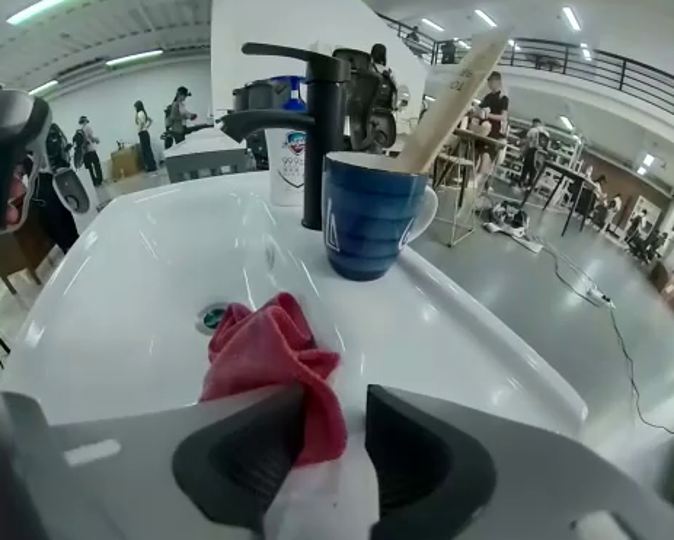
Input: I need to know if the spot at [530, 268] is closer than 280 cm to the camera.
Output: yep
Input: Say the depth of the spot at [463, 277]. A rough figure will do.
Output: 104 cm
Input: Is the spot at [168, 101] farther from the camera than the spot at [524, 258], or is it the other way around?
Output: the spot at [168, 101]
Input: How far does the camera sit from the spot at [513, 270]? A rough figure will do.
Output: 115 cm
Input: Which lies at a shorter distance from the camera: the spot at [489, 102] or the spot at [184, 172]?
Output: the spot at [184, 172]
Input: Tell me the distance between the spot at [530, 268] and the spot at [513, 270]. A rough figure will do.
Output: 20 cm
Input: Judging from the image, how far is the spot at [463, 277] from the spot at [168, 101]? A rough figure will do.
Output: 613 cm
